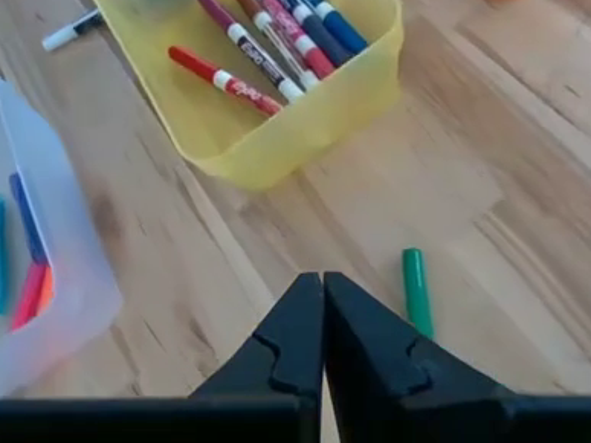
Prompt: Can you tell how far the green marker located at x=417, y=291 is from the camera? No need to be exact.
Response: roughly 0.24 meters

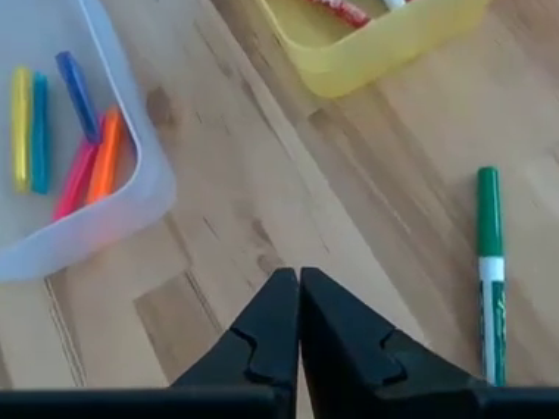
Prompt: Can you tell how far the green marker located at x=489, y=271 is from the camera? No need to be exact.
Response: roughly 0.24 meters

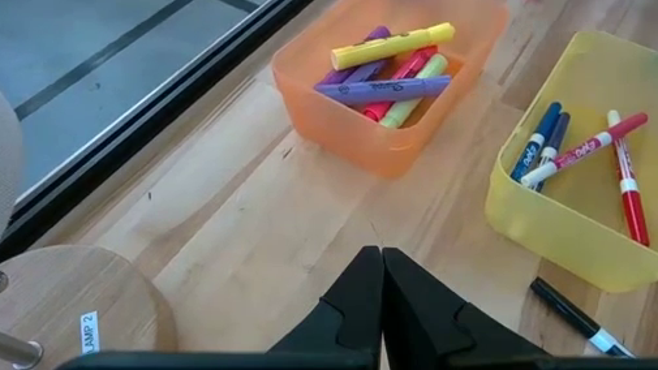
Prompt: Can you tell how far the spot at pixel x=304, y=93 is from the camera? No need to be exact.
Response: roughly 0.31 meters

